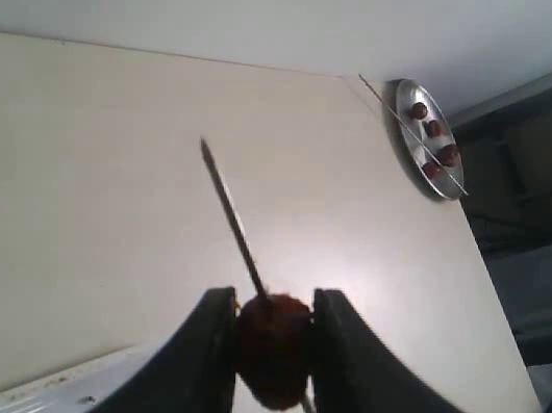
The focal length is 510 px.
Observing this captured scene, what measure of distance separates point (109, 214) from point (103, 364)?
0.309 feet

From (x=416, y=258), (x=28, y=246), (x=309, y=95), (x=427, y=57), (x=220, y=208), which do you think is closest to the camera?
(x=28, y=246)

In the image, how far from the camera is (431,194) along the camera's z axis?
76.5 cm

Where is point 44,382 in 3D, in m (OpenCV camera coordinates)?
(-0.117, 0.089, 0.264)

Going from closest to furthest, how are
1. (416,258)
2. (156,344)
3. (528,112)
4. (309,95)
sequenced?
(156,344) → (309,95) → (416,258) → (528,112)

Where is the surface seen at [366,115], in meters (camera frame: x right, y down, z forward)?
(0.120, -0.121, 0.681)

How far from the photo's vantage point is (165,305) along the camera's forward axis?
0.344 metres

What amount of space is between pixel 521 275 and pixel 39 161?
217.8cm

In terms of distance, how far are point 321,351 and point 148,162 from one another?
0.292 metres

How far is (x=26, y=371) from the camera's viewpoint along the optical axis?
267mm

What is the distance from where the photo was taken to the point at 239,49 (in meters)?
0.471

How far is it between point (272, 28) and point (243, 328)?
1.277ft

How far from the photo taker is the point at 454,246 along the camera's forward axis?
2.514 ft

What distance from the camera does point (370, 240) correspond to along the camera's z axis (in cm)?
58.3

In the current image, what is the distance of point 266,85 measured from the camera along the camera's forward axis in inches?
20.55

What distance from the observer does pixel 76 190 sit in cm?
32.1

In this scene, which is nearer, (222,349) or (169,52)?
(222,349)

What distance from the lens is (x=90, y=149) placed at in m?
0.338

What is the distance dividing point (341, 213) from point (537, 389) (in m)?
0.542

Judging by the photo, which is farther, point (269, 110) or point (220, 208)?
point (269, 110)

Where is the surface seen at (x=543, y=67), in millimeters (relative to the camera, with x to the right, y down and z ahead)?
(594, -311, 1145)

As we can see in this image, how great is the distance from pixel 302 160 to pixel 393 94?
310mm

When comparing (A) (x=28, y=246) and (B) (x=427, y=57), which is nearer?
(A) (x=28, y=246)
